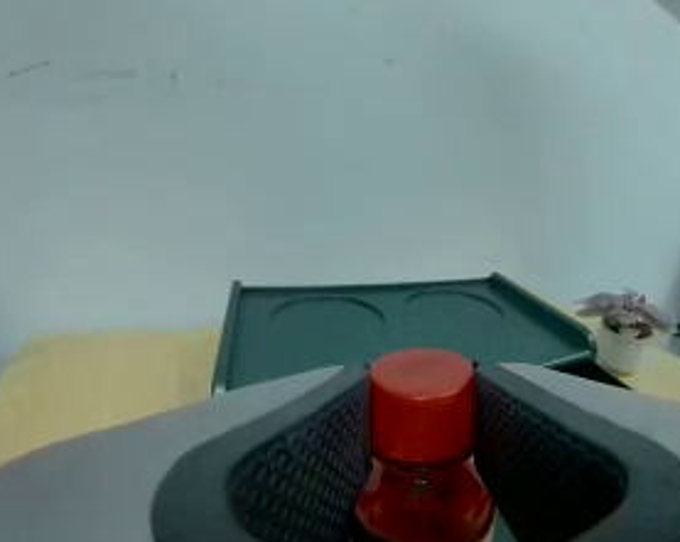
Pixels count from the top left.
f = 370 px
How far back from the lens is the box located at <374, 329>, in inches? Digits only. 10.2
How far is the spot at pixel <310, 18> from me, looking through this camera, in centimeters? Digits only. 31.8
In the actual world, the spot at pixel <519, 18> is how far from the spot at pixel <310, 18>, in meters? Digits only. 0.301
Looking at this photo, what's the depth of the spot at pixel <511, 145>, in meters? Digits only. 0.450
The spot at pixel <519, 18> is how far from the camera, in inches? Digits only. 15.2
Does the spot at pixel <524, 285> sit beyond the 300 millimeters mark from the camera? yes
